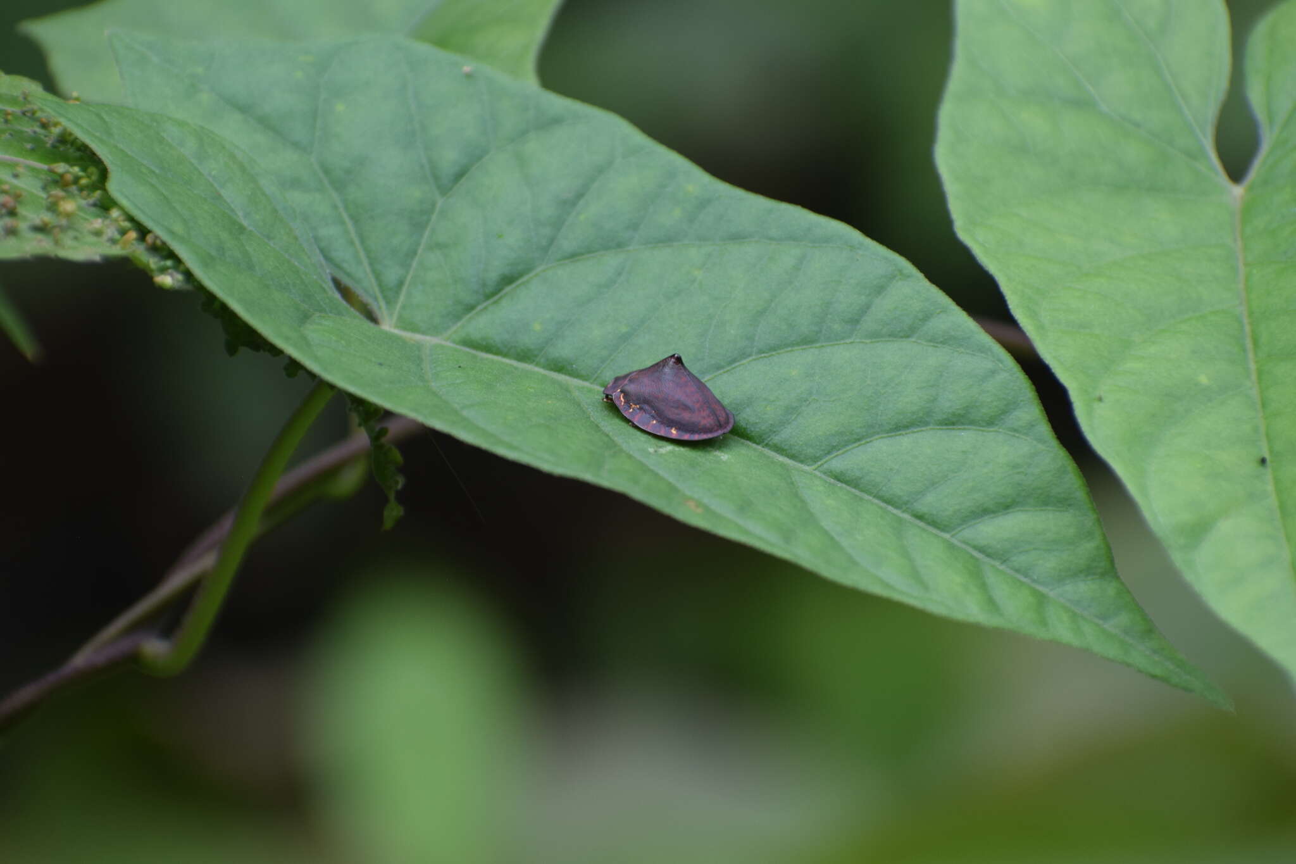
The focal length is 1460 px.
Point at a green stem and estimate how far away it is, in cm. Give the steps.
Position in the image: (232, 544)
Edges: (162, 674), (323, 381)
Span in the image = √((323 − 162)² + (674 − 381)²) = 334 px
Real span ≈ 2.7 cm
Distance from the camera = focal length × real span / span in the image = 1460 × 2.7 / 334 = 11.8 cm
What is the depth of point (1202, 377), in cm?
10.5
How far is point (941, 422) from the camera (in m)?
0.106
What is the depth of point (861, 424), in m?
0.107
